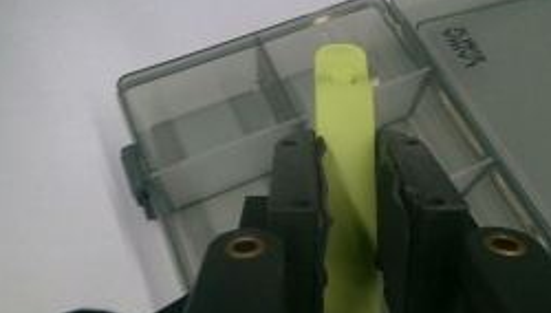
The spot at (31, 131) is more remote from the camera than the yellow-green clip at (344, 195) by 15.5 cm.
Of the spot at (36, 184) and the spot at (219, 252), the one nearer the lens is the spot at (219, 252).
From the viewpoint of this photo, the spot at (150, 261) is 21.5 cm away.
